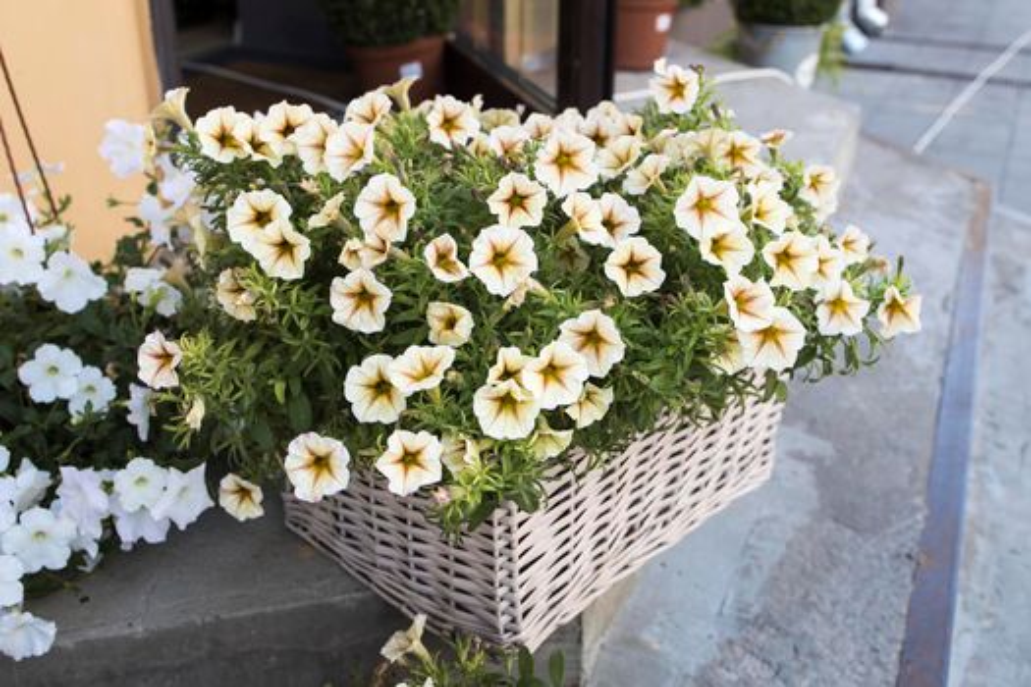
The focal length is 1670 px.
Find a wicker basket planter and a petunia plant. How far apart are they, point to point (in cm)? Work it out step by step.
Wicker basket planter: at (544, 540), depth ~ 141.3 cm
Petunia plant: at (501, 287), depth ~ 132.3 cm
Offset across the image ~ 21.4 cm
Depth offset = 141.3 - 132.3 = 9.0 cm
Straight-line distance = sqrt(offset across the image**2 + depth offset**2) = sqrt(21.4**2 + 9.0**2) = 23.2 cm
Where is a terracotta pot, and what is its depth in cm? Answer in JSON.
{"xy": [401, 65], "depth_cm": 329.0}
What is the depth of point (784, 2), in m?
3.82
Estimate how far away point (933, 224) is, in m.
2.82
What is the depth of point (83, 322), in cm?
162.6
